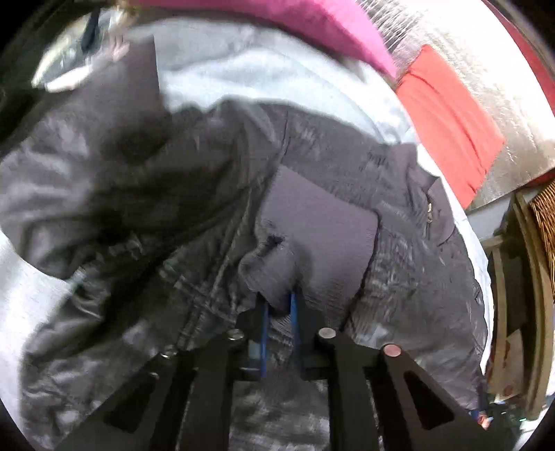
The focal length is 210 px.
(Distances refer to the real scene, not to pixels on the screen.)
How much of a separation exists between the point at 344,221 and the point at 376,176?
7.7cm

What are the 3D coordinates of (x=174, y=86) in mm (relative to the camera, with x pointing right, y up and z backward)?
(-104, 155, -157)

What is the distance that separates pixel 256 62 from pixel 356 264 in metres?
0.244

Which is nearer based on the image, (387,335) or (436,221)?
(387,335)

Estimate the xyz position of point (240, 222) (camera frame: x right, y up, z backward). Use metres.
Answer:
(-0.020, 0.009, -0.118)

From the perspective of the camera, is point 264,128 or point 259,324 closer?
point 259,324

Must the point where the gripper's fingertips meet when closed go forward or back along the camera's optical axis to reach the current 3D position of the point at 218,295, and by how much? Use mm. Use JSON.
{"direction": "back", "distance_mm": 27}

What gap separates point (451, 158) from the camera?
37.4cm

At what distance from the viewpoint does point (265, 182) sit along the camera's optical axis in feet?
0.432

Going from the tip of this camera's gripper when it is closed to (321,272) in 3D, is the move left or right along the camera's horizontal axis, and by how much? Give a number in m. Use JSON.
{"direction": "right", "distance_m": 0.027}

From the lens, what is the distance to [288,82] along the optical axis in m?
0.201

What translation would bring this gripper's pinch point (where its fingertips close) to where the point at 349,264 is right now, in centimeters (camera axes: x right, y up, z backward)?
(4.7, 1.8, -0.1)

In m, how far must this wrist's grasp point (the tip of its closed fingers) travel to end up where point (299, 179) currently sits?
0.078

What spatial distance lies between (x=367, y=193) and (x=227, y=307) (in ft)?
0.456

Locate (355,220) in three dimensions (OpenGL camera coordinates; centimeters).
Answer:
(5.6, 1.3, -14.5)

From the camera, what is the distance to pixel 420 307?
0.150 meters

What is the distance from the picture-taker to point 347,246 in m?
0.134

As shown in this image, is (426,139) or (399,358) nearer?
(399,358)

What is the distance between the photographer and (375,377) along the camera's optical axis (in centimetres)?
6.0

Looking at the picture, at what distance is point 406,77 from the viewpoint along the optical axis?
0.355 meters

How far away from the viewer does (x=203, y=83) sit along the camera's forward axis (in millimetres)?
171

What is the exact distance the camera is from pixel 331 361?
2.56 inches

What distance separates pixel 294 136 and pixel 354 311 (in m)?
0.136

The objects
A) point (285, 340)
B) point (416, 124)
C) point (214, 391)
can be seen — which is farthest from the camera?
point (416, 124)

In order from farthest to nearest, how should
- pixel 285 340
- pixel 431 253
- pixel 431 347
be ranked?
pixel 431 253
pixel 431 347
pixel 285 340

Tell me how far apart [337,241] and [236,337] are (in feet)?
0.286

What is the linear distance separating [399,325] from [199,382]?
0.148m
